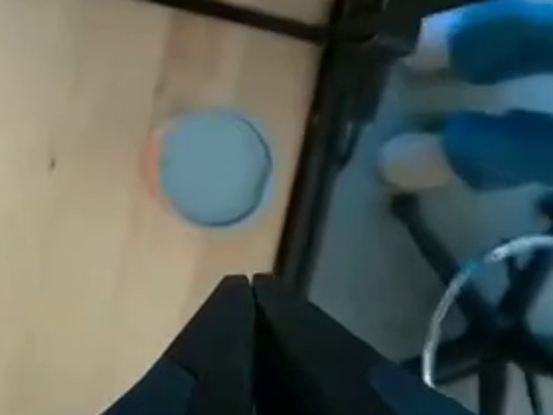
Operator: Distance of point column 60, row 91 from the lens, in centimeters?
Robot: About 35.2 centimeters.
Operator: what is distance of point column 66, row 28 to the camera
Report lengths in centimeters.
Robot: About 34.9 centimeters.
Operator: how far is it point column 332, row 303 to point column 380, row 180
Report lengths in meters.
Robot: About 0.258 meters.
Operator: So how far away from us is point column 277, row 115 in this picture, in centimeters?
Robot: About 40.1 centimeters.
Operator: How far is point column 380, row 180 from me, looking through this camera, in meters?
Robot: About 1.295 meters.
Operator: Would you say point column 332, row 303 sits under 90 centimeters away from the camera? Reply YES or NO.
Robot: NO.
